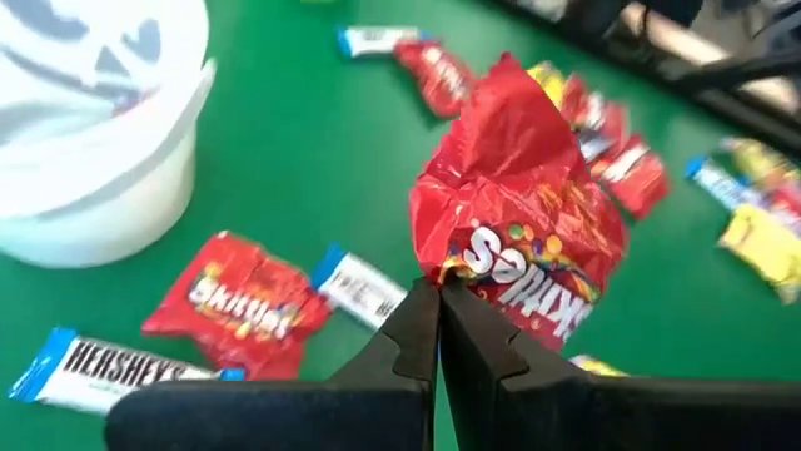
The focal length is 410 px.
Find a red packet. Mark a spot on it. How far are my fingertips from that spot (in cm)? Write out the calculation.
Where the fingertips would meet: pixel (440, 300), depth ~ 11.0 cm
Red packet: pixel (243, 305), depth ~ 22.5 cm
Forward = object depth - fingertip depth = 22.5 - 11.0 = 11.5 cm
Right of the fingertips ~ -9.9 cm
Down from the fingertips ~ 2.3 cm
Distance = sqrt(forward**2 + right**2 + down**2) = sqrt(11.5**2 + (-9.9)**2 + 2.3**2) = 15.3 cm
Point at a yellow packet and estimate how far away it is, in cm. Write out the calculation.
Pixel: (555, 79)
Opposite edges: (537, 64), (562, 94)
Span in pixels = sqrt((562 - 537)**2 + (94 - 64)**2) = 39 px
Actual span ~ 4.2 cm
Depth = focal length * actual span / span in pixels = 410 * 4.2 / 39 = 44.2 cm
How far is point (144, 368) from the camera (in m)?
0.199
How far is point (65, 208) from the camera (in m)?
0.149
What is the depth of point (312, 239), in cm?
26.6
